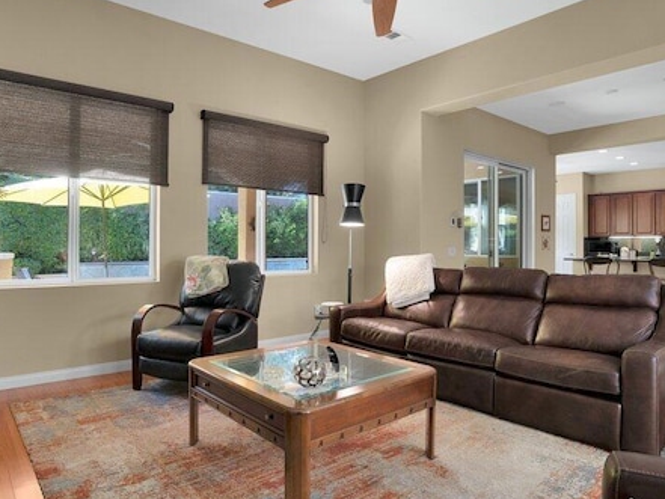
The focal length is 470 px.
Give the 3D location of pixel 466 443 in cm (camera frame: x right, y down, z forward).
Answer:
(76, 112, 279)

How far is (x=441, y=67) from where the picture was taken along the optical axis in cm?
531

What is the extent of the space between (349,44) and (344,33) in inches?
9.9

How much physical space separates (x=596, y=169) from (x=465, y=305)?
8679mm

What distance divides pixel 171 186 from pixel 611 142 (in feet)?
21.7

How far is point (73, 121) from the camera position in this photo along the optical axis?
147 inches

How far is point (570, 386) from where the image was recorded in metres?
2.91

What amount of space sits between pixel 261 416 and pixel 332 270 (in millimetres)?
3750

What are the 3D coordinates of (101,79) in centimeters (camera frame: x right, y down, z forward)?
(-199, -147, 392)

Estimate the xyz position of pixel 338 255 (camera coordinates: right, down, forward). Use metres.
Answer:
(0.05, 0.08, 5.87)

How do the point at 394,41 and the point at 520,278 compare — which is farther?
the point at 394,41

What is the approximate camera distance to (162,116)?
4283 millimetres

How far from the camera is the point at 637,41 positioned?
158 inches

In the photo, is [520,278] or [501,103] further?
[501,103]

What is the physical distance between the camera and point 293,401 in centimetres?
203

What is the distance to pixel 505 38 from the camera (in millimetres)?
4795

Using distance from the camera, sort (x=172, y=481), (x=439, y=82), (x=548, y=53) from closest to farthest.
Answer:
(x=172, y=481), (x=548, y=53), (x=439, y=82)

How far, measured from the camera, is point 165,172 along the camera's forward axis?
4268 mm

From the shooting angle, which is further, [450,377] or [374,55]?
[374,55]

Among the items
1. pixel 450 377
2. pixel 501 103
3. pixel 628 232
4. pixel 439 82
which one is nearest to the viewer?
pixel 450 377

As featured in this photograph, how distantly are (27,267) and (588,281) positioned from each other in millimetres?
4319

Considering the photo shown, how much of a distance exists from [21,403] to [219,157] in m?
2.78

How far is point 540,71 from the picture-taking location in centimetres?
454
